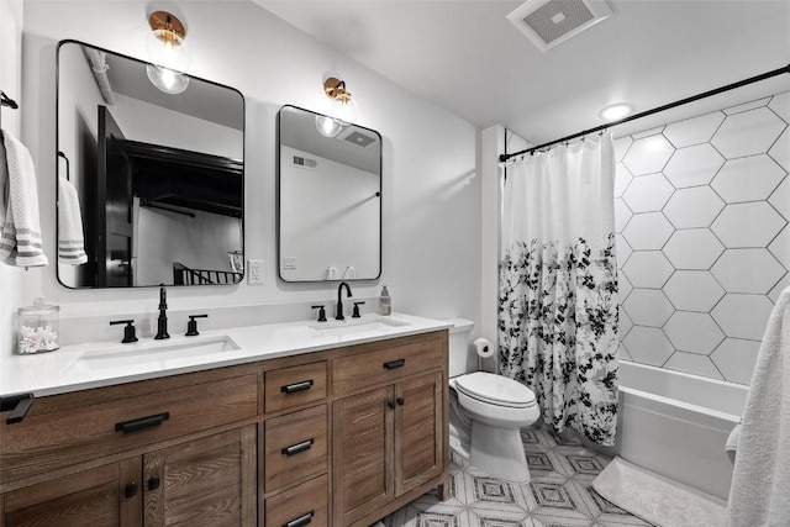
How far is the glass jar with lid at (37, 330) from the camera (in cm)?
104.4
